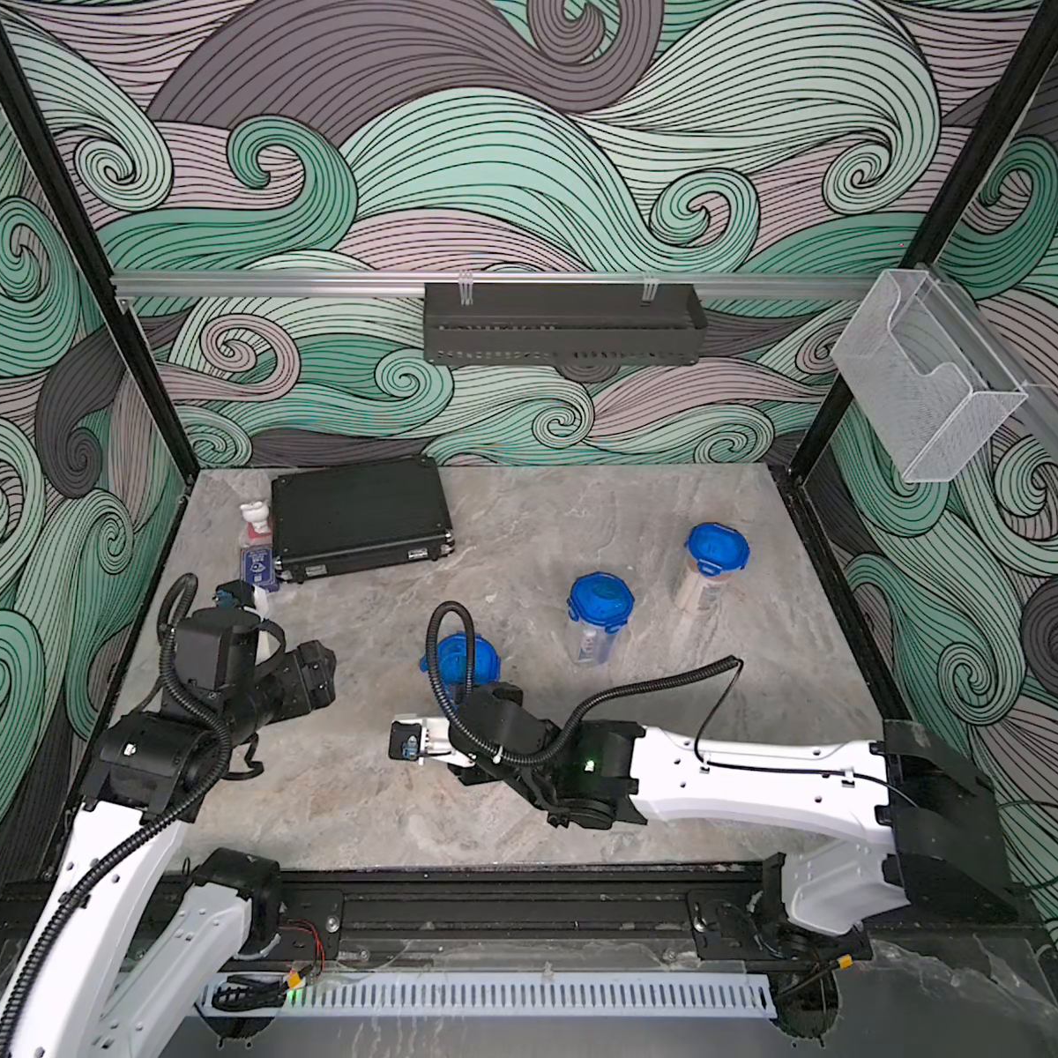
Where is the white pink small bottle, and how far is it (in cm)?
(254, 540), 112.4 cm
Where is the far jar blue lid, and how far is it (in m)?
(718, 549), 0.936 m
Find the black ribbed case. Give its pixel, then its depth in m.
(396, 513), 1.066 m
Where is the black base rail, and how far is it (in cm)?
(656, 912), 77.5 cm
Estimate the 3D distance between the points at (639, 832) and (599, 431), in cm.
69.6
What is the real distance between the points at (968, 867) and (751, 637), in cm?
61.8
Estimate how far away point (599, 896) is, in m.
0.78
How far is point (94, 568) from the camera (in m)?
0.97
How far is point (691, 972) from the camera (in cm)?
72.8
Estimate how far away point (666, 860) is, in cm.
80.9
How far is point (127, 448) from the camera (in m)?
1.06
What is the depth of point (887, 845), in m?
0.44
